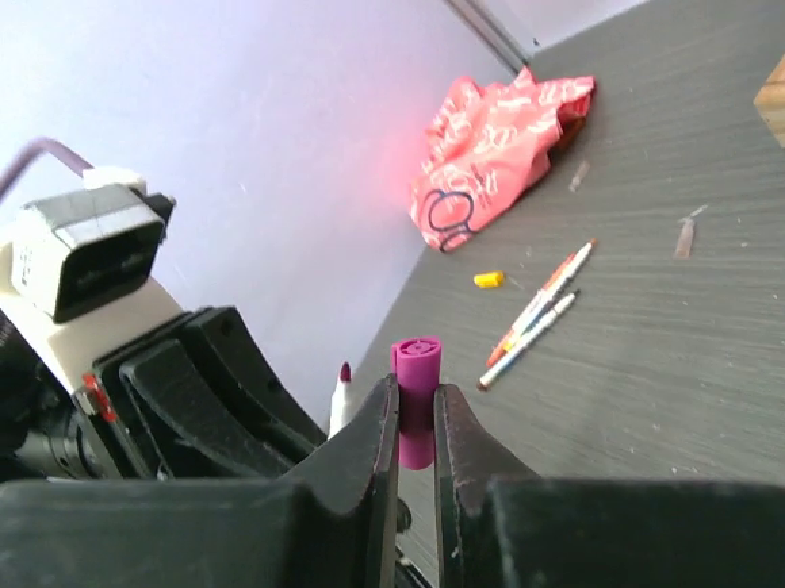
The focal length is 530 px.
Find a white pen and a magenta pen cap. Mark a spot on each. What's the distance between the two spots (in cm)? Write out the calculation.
White pen: at (561, 307), depth ≈ 48.7 cm
Magenta pen cap: at (416, 357), depth ≈ 13.3 cm
Difference across the image ≈ 12.9 cm
Depth difference = 48.7 - 13.3 = 35.4 cm
Straight-line distance = sqrt(difference across the image^2 + depth difference^2) = sqrt(12.9^2 + 35.4^2) = 37.7 cm
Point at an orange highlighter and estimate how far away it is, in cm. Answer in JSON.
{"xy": [501, 350], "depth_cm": 52.5}
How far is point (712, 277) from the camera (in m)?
0.387
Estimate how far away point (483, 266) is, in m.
0.639
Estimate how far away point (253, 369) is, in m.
0.227
